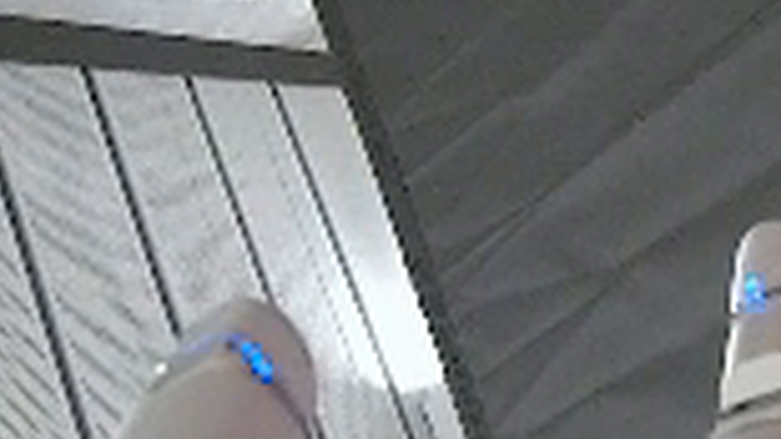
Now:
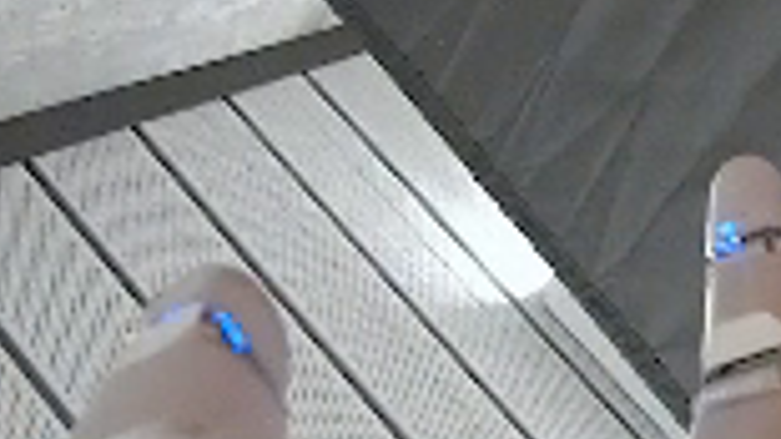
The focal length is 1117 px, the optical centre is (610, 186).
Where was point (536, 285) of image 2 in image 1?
[422, 385]
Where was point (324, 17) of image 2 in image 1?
[312, 42]
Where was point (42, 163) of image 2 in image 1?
out of view
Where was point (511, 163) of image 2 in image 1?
[453, 285]
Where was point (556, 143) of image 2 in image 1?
[505, 286]
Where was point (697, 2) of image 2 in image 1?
[697, 218]
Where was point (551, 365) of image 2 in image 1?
out of view
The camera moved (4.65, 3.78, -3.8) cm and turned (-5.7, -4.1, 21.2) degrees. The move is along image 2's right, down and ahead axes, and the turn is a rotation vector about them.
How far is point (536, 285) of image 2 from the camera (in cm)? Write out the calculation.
In image 1: (422, 385)
Lens distortion: small, but non-square pixels can throw off triangulation
Depth by eye ≈ 217.0 cm
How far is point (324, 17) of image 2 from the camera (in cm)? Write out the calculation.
In image 1: (312, 42)
Lens distortion: small, but non-square pixels can throw off triangulation
Depth by eye ≈ 233.9 cm
